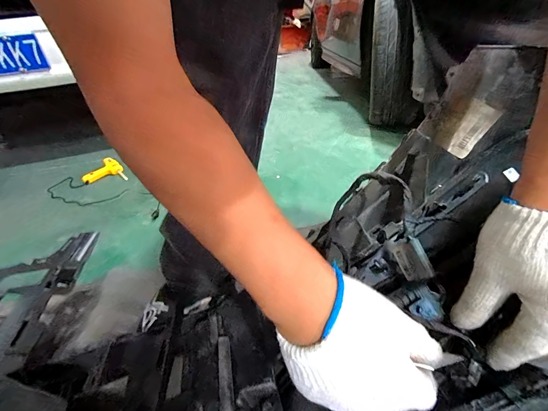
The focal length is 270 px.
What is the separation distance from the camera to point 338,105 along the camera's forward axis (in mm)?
2127

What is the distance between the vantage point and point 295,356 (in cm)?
20.0

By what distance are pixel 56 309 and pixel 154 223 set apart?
0.329 meters

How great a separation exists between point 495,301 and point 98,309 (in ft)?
2.240

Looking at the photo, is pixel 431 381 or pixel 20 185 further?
pixel 20 185

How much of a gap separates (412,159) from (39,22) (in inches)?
60.21

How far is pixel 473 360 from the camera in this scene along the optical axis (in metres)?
0.265

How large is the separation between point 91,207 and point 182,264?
0.702 metres

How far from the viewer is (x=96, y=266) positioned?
69.0 cm

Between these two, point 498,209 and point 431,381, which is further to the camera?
point 498,209

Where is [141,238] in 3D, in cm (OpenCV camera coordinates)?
(-38.2, 9.4, 79.0)

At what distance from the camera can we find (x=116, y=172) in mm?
1204

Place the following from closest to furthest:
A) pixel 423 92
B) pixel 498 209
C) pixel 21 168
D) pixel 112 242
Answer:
1. pixel 498 209
2. pixel 112 242
3. pixel 423 92
4. pixel 21 168

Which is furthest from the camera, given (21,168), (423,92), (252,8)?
(21,168)

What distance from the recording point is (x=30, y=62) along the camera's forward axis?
3.685 ft

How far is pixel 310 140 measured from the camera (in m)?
1.396

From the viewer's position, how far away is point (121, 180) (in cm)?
113.9

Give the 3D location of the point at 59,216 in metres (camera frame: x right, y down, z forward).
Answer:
(-0.739, 0.037, 0.946)

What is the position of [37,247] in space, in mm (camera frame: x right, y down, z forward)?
(-703, 124, 816)

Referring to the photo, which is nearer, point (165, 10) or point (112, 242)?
point (165, 10)

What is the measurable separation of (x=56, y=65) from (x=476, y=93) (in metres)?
1.565

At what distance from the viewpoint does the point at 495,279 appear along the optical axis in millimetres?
236

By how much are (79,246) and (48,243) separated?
0.446 m
